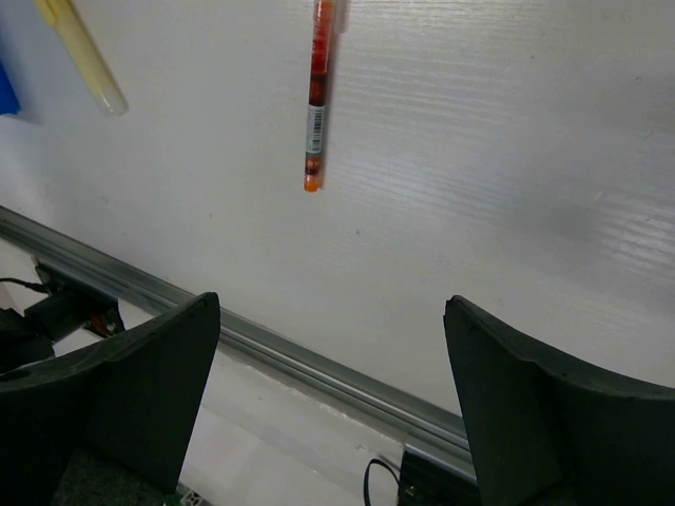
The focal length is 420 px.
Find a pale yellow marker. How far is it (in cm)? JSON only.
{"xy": [88, 58], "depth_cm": 32.5}
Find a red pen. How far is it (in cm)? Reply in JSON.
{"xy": [317, 120], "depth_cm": 24.5}
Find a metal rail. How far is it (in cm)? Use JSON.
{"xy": [402, 415], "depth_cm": 35.9}
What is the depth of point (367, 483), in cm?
39.4
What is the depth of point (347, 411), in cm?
39.1
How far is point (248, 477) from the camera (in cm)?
62.3
